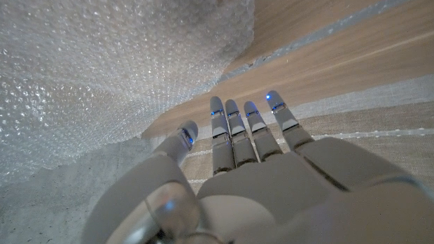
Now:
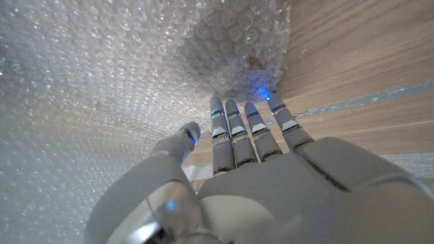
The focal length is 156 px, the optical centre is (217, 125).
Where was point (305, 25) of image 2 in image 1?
out of view
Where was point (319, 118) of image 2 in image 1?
[286, 59]
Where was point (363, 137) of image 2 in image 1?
[329, 75]
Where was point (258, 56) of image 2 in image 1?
out of view
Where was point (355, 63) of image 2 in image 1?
out of view
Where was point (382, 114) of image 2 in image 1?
[340, 47]
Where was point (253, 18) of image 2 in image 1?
out of view
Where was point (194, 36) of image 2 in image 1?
out of view
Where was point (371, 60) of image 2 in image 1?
out of view
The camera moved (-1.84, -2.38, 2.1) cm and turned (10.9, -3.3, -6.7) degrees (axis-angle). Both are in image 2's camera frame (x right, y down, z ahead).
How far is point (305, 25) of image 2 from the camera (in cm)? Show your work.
Match in image 1: out of view, so can't triangulate
Depth: about 10.7 cm
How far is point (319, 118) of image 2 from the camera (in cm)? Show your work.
Match in image 1: (286, 59)
Lens distortion: small, but non-square pixels can throw off triangulation
Depth: about 22.0 cm
